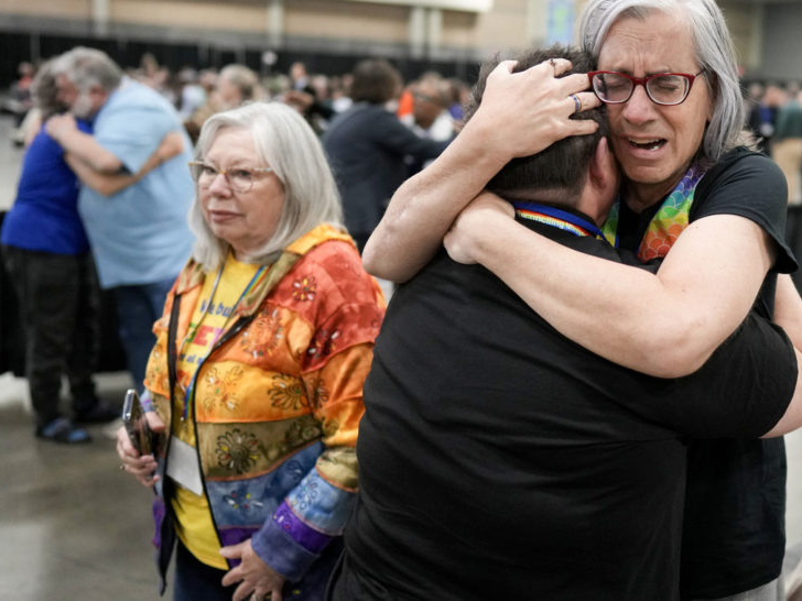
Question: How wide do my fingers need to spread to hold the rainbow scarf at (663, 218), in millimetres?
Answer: The width across the rainbow scarf at (663, 218) works out to 97mm.

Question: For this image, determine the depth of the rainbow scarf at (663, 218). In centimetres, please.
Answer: The rainbow scarf at (663, 218) sits 197.3cm from the camera.

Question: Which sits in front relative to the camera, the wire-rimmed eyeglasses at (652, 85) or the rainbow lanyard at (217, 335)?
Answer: Of the wire-rimmed eyeglasses at (652, 85) and the rainbow lanyard at (217, 335), the shallower in depth is the wire-rimmed eyeglasses.

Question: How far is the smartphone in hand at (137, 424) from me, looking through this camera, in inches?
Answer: The smartphone in hand at (137, 424) lies at roughly 93.9in from the camera.

